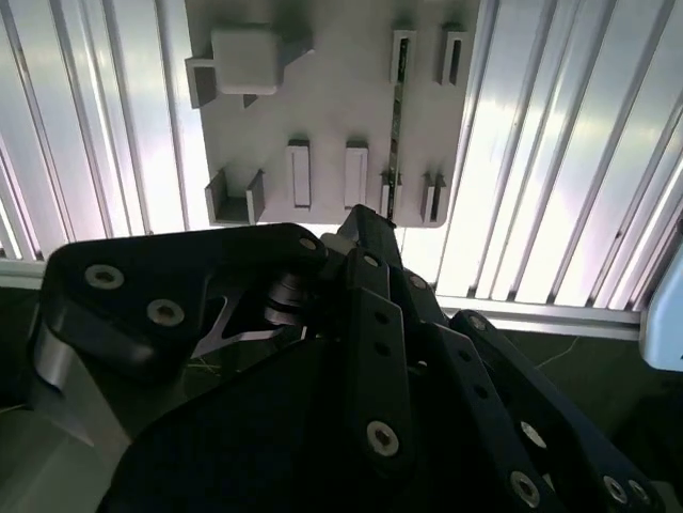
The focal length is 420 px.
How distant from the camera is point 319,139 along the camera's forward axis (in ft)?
1.115

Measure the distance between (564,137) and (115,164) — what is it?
37.9 centimetres

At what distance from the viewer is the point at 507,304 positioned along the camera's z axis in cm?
42.3

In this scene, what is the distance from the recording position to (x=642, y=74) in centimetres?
31.1

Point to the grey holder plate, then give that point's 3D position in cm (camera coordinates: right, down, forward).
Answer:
[321,108], at (-1.4, -11.2, 32.8)

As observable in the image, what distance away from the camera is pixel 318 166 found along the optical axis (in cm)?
35.1

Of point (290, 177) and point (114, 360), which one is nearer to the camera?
point (114, 360)

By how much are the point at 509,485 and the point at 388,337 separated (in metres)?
0.035

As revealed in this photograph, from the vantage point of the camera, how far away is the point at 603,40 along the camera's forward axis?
30.1cm

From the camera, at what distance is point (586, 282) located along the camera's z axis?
0.407m

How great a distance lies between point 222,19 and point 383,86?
4.91 inches

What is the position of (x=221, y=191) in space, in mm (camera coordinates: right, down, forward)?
(-99, -52, 355)

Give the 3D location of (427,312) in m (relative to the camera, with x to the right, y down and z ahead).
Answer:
(0.024, 0.017, 0.119)

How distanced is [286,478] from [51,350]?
0.159 feet

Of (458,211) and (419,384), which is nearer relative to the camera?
(419,384)

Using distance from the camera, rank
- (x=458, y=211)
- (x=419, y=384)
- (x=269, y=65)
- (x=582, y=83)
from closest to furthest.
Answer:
(x=419, y=384) → (x=269, y=65) → (x=582, y=83) → (x=458, y=211)

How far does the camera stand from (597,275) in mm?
402

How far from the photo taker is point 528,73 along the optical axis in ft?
1.035
